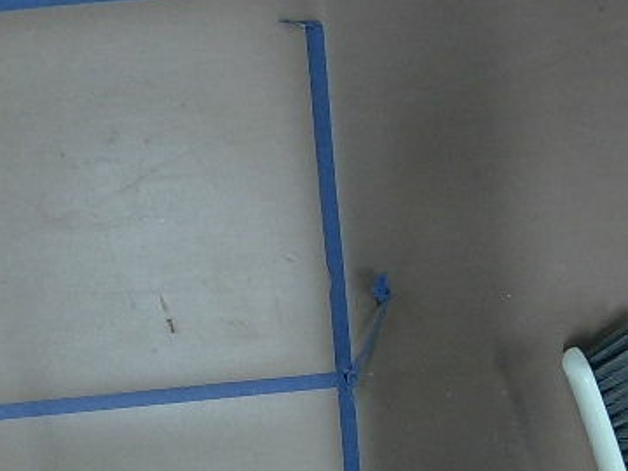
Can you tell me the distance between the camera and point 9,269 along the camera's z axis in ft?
1.589

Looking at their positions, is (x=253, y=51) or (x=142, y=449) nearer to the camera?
(x=253, y=51)

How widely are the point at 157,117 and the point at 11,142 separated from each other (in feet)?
0.282

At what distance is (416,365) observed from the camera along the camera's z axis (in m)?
0.496

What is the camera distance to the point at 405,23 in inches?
17.96

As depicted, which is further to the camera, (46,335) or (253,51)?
(46,335)

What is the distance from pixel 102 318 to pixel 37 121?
0.122 meters

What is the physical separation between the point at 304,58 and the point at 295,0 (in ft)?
0.104

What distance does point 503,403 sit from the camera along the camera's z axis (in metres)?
0.501

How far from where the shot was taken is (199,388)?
0.499m

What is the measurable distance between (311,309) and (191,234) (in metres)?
0.085

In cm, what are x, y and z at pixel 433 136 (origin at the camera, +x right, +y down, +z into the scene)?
(6.9, -5.7, 46.9)

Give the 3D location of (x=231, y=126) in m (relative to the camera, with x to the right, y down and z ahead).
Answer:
(-0.048, -0.063, 0.467)

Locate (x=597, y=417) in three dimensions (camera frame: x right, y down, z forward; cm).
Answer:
(16.8, 10.8, 47.7)

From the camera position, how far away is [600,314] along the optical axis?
1.607ft

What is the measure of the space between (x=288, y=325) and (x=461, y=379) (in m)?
0.112

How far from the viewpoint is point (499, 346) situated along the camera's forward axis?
0.494 m

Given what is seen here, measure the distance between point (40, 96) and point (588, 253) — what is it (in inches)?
13.10

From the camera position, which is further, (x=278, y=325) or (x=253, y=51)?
(x=278, y=325)

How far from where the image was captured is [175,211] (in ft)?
1.566

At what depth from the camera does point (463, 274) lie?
48.5 cm
